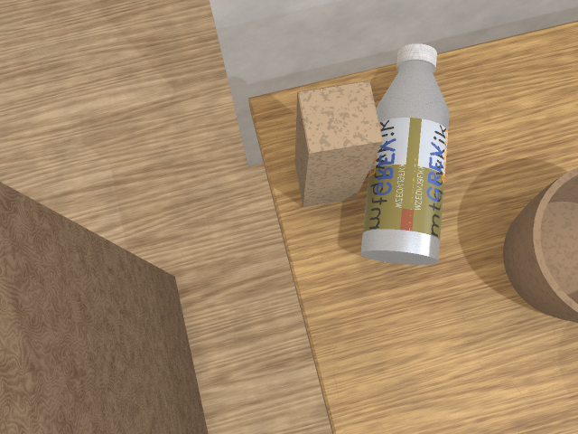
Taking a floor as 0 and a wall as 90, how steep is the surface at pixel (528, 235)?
roughly 88 deg
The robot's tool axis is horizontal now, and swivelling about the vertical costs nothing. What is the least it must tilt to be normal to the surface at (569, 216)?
roughly 90 deg
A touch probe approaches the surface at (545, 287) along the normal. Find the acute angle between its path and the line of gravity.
roughly 89 deg
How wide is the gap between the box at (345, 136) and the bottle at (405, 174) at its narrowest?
roughly 0.006 m
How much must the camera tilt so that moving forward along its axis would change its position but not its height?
roughly 78 deg
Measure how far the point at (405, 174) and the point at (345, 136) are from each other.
roughly 0.093 m
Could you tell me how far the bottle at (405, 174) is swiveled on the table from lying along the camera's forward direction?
roughly 7 deg
